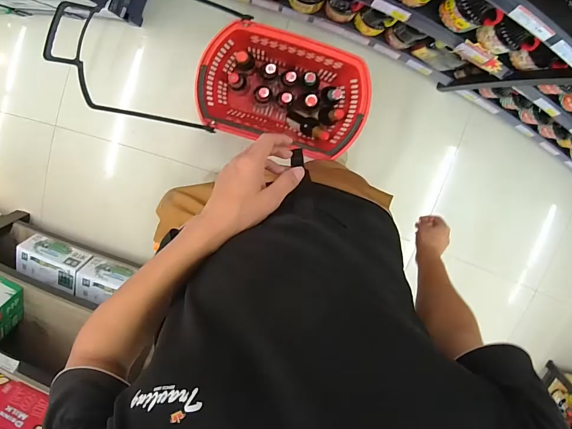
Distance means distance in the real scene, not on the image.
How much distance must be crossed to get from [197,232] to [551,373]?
6.873 ft

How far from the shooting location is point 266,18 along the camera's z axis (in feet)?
3.75

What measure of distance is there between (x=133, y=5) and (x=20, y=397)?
118.2cm

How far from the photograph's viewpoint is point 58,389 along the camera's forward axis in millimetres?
278

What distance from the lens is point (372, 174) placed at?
127.1cm

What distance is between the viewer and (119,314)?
349 millimetres

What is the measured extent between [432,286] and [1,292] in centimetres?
108.0

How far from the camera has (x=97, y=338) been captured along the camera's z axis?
331 mm

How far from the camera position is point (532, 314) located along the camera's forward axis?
149.8 cm

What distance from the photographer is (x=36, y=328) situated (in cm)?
85.9

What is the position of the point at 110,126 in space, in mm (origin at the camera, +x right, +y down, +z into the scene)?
(-646, -333, 1221)

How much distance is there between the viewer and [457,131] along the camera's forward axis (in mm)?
1334

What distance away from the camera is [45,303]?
875mm

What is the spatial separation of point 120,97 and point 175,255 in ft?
3.72

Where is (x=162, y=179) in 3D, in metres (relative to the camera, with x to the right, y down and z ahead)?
(-0.459, -0.136, 1.316)

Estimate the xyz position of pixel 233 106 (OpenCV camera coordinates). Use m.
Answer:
(-0.174, -0.364, 1.191)
